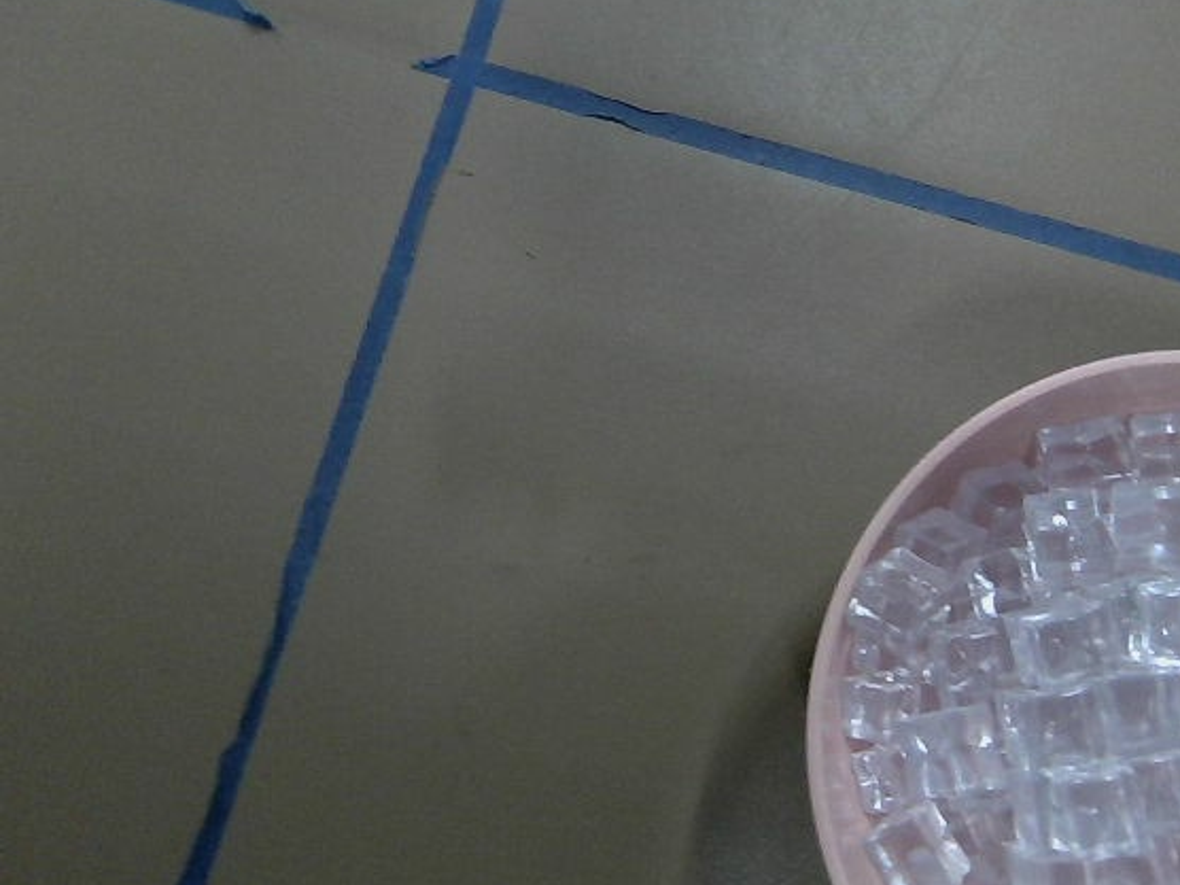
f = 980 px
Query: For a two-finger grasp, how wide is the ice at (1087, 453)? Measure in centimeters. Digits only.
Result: 2.6
